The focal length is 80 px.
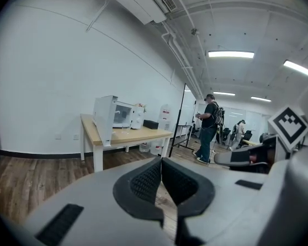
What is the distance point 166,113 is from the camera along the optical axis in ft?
8.220

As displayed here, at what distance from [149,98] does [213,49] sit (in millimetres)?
2821

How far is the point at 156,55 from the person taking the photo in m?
1.905

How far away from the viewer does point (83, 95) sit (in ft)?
3.419

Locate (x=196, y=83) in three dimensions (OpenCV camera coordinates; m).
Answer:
(1.944, -1.794, 3.256)

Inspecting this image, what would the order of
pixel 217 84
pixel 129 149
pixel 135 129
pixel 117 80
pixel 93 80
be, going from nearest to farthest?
pixel 135 129 < pixel 93 80 < pixel 117 80 < pixel 129 149 < pixel 217 84

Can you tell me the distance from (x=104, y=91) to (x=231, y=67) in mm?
4762

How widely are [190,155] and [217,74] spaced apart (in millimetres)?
4304

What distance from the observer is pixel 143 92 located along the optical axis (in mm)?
1932

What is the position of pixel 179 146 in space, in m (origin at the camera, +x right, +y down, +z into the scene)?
(0.906, 0.871, 2.852)

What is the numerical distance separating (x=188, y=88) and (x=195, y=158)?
6.216ft

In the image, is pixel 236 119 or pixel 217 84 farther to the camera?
pixel 217 84

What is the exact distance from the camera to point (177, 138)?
3.922 metres

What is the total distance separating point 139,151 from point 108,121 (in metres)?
1.813

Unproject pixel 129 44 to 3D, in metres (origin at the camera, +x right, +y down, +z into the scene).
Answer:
(-0.548, -1.613, 1.292)

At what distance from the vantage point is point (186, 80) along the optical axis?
378.4cm

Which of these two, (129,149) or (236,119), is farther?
(236,119)

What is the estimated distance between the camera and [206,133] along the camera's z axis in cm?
178.1

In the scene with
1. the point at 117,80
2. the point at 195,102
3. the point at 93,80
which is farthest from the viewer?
the point at 195,102

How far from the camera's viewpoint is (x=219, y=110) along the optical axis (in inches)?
62.88

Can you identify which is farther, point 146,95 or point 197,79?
point 197,79

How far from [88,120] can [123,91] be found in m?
0.976

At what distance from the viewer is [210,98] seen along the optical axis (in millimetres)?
1816
